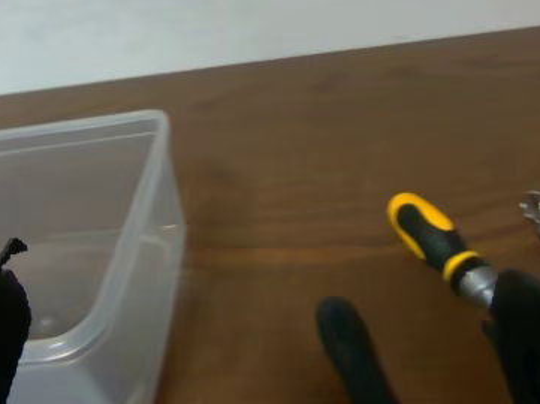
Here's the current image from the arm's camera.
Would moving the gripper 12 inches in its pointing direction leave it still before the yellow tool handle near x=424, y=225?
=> No.
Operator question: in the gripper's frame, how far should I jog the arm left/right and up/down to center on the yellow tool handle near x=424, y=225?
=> Right: 10 centimetres, down: 11 centimetres.
